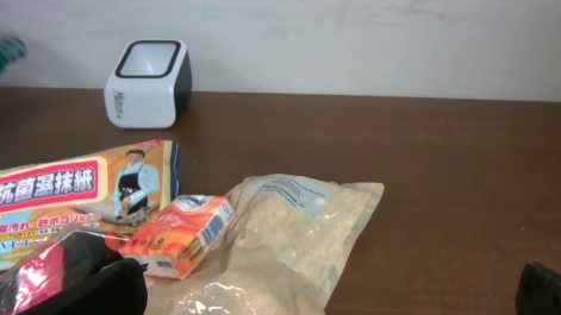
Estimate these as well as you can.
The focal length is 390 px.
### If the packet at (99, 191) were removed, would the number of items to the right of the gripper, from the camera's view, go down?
no

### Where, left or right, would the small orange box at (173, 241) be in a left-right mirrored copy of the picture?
right

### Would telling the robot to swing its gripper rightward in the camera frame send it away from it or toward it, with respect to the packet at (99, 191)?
away from it

